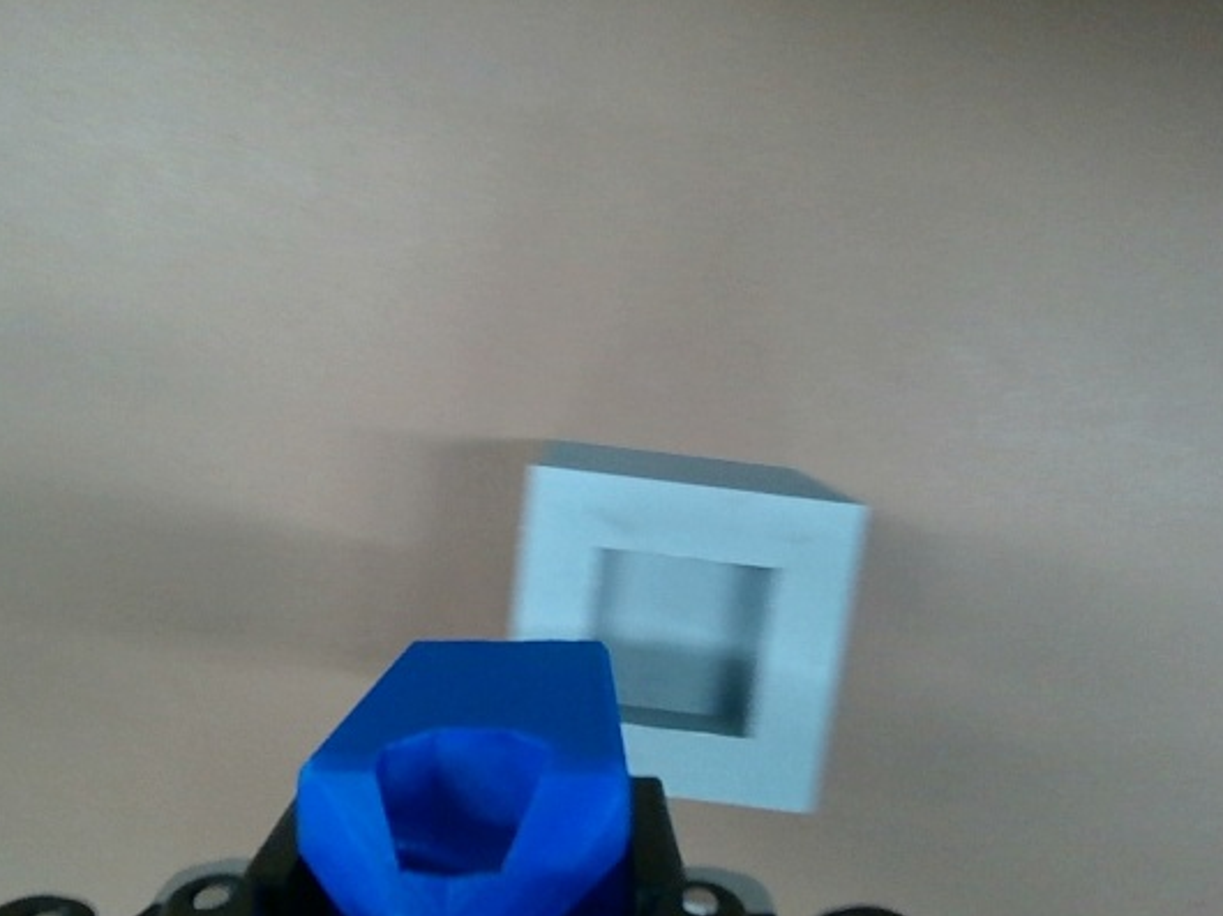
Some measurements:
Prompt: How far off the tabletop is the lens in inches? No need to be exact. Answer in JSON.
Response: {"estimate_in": 12}

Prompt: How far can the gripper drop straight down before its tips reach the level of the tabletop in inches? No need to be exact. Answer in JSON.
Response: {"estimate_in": 7}

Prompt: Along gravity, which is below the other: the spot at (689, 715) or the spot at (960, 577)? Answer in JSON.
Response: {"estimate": "spot at (960, 577)"}

